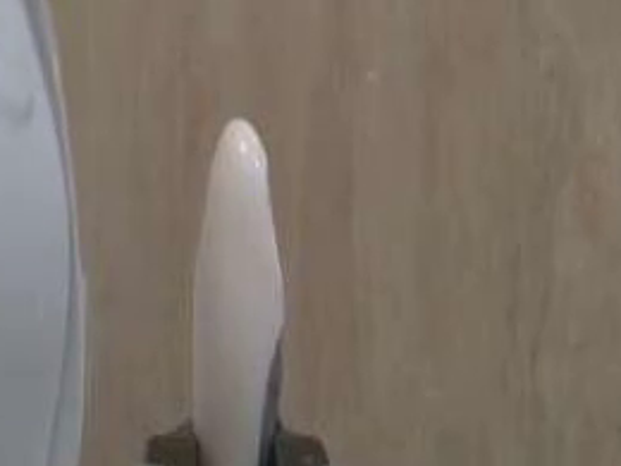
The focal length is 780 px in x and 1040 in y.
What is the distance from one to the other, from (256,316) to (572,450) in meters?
0.459

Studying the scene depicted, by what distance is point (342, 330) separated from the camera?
2.183 ft

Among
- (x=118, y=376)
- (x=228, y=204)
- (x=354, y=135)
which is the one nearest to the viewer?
(x=228, y=204)

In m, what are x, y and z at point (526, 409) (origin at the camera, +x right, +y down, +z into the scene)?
(0.157, 0.098, 0.607)

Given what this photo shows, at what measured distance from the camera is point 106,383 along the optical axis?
75.2 cm

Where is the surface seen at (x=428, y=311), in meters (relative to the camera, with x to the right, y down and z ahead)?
(0.091, 0.046, 0.640)

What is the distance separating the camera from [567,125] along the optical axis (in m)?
0.614

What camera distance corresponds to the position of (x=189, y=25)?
74.8cm

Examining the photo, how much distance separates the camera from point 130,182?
76.1 centimetres

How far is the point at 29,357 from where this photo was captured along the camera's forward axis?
1.183 feet

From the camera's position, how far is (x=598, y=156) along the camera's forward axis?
60.5 centimetres

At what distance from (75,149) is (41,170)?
1.439ft

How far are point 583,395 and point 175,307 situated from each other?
354mm

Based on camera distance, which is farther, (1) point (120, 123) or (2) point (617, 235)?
(1) point (120, 123)

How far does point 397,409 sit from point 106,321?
0.981 feet

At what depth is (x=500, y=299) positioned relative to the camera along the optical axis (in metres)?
0.620

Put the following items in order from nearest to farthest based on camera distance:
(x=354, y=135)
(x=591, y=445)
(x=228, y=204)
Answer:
1. (x=228, y=204)
2. (x=591, y=445)
3. (x=354, y=135)

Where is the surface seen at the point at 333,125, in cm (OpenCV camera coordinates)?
(1.6, -7.2, 68.3)

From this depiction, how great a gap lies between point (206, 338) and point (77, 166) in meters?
0.640

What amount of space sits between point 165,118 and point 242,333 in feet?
1.910

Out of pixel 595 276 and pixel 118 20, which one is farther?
pixel 118 20

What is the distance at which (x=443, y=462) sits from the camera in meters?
0.626

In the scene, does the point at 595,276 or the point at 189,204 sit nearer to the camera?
the point at 595,276
